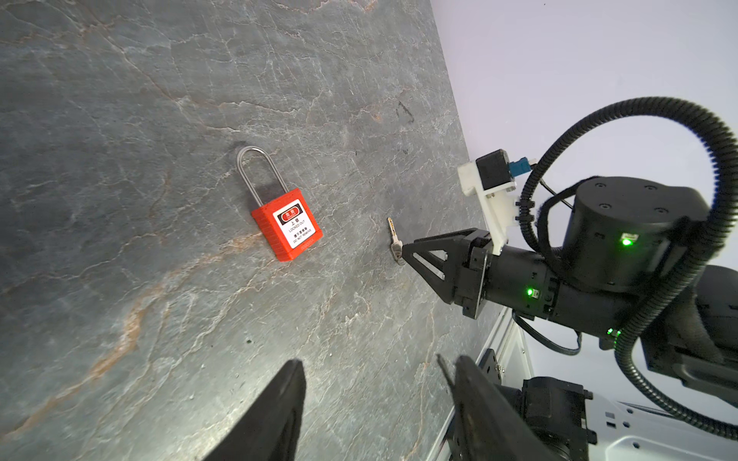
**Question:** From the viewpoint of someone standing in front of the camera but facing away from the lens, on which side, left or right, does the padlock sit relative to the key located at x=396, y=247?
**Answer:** left

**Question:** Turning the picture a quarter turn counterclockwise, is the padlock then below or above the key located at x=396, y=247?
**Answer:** below

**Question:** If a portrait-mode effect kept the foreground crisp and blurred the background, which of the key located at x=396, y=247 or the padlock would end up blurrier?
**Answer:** the key

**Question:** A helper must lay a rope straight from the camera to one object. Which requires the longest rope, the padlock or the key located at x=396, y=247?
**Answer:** the key

